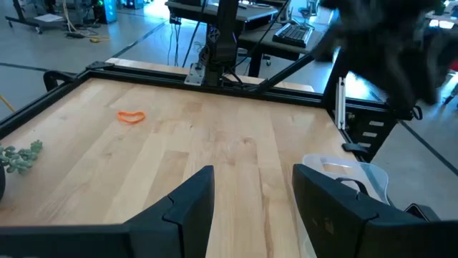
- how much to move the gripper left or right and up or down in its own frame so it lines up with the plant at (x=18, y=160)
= left by 33.7 centimetres / down by 10.7 centimetres
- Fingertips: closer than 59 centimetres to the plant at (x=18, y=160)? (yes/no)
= yes
